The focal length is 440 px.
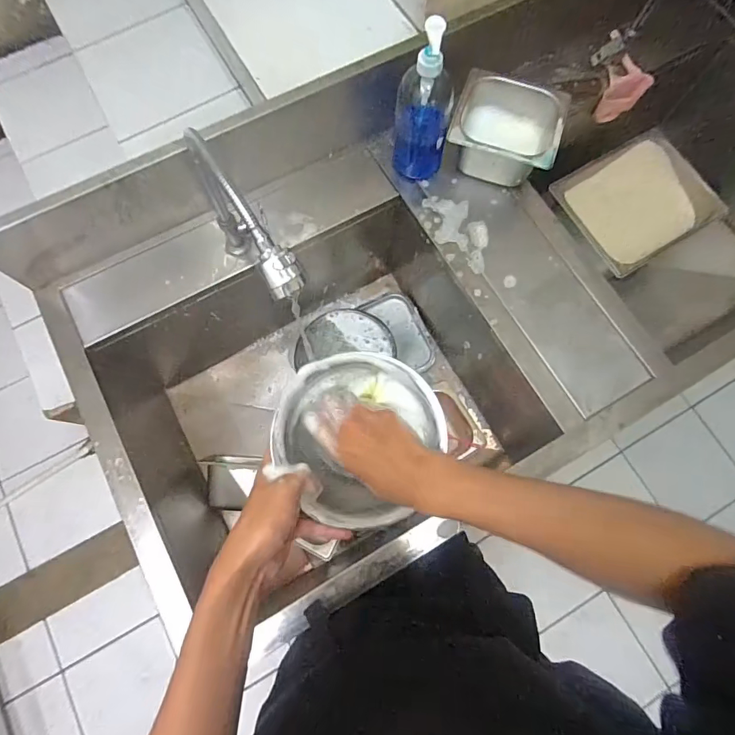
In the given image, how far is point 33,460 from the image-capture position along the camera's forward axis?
1574 mm

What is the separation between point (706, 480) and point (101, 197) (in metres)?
2.02

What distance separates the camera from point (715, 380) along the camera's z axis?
1831 mm

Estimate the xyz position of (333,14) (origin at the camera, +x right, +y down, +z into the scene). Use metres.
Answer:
(-0.062, -0.650, 0.812)

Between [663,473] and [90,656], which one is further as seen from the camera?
[663,473]

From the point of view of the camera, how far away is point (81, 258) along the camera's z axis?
745 millimetres

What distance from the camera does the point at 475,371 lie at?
0.99 m

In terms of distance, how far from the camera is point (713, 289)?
125.9cm

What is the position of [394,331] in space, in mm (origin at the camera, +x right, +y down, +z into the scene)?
(64, -87, 1057)

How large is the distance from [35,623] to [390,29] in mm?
1891

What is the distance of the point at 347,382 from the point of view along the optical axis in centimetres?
51.2

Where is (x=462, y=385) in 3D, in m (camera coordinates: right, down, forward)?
(0.223, 0.043, 1.038)

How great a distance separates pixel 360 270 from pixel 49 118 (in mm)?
1020

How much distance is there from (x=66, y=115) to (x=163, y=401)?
0.90 metres

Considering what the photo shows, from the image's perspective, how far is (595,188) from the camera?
45.66 inches

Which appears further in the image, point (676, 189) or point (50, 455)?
point (50, 455)

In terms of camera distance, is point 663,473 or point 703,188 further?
point 663,473

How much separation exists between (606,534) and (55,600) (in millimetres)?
1740

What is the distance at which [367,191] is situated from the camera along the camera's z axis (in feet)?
2.72

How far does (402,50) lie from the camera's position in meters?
0.70

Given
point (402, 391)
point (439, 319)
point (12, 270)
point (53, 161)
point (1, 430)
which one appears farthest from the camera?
point (1, 430)

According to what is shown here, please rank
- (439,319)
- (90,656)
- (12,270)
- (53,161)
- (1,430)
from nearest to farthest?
(12,270), (439,319), (53,161), (90,656), (1,430)

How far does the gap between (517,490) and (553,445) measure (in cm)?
34.7
